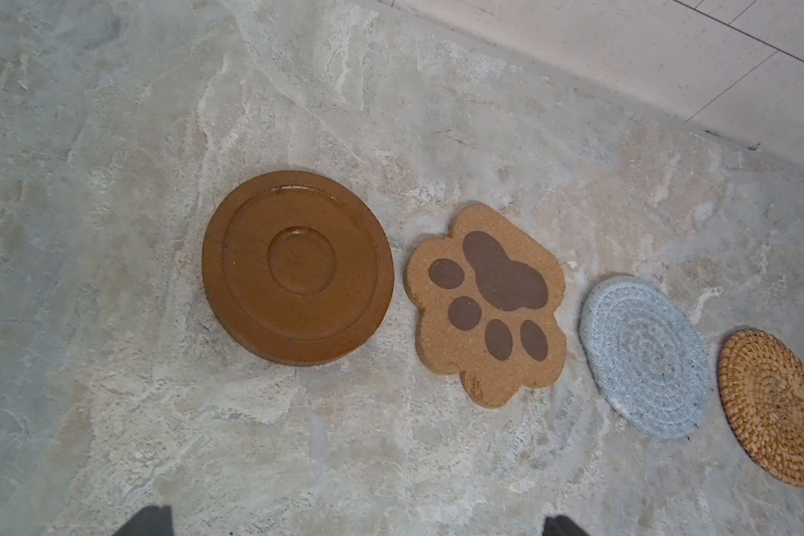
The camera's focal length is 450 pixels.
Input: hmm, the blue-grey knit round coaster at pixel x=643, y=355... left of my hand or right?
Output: Right
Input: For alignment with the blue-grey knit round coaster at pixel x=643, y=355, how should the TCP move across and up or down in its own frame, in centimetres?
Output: 19.6 cm to the right and 10.6 cm down
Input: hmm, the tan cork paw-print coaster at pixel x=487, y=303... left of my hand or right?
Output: Right
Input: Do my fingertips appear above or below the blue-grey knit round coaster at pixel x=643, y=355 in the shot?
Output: Below
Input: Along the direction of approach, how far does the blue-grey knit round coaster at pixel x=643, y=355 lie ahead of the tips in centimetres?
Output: About 18.9 cm
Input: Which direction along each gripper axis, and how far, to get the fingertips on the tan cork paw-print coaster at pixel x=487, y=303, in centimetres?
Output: 8.0 cm to the right, 6.3 cm down and 18.4 cm forward
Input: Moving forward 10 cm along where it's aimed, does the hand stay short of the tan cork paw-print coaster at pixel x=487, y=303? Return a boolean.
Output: True
